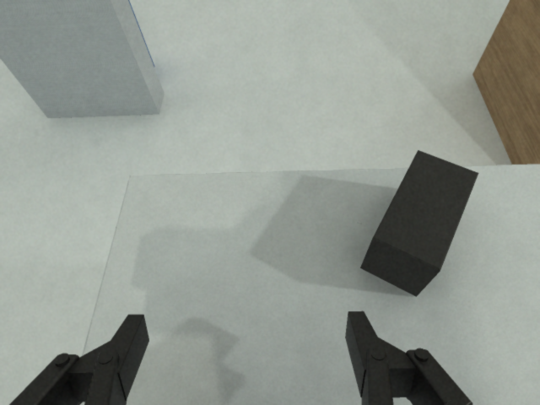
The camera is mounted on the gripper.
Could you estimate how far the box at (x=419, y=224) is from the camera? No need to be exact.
173 millimeters

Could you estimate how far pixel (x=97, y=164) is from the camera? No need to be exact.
1428 millimeters

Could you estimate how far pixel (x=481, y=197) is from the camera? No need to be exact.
224 millimeters

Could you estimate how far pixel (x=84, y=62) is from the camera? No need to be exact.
1335 millimeters

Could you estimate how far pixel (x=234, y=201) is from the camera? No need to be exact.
233 millimeters

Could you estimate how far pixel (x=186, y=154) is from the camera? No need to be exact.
1427 millimeters

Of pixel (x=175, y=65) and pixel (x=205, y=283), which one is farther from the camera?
Pixel (x=175, y=65)

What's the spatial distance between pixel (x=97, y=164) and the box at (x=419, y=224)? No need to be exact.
1473 millimeters

